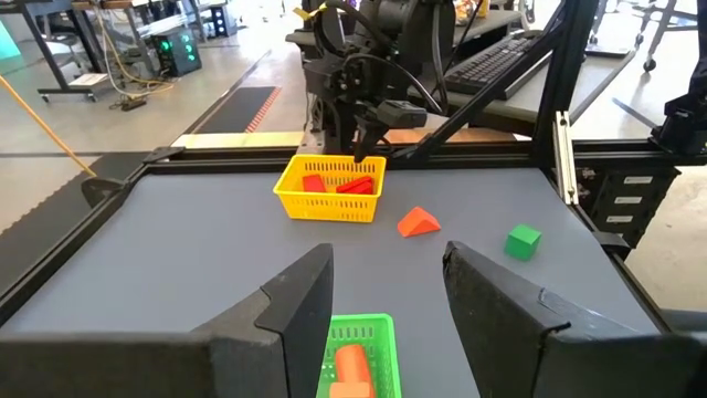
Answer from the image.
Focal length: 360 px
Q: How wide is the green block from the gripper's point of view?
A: 37 millimetres
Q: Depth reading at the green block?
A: 444 millimetres
